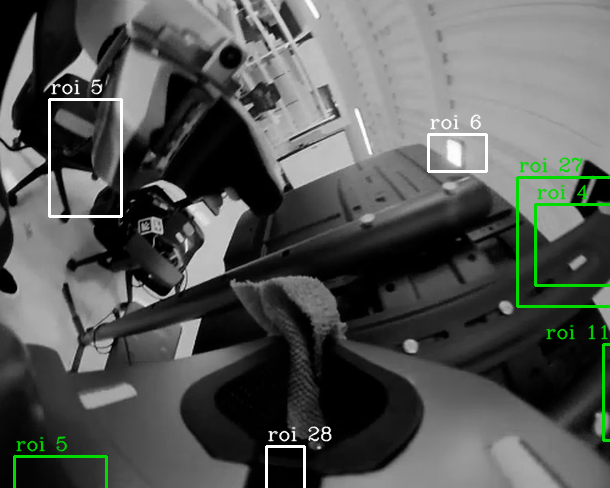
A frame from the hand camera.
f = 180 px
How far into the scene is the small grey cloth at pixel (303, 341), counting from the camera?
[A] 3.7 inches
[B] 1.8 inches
A

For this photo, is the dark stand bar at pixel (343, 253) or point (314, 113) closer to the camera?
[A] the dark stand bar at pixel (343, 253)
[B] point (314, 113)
A

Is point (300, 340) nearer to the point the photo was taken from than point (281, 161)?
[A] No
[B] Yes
B

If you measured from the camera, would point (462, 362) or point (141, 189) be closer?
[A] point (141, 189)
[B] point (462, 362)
B

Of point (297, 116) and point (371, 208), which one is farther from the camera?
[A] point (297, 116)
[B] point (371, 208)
A

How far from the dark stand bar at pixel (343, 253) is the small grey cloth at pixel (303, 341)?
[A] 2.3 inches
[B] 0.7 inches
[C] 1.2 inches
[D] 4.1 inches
D

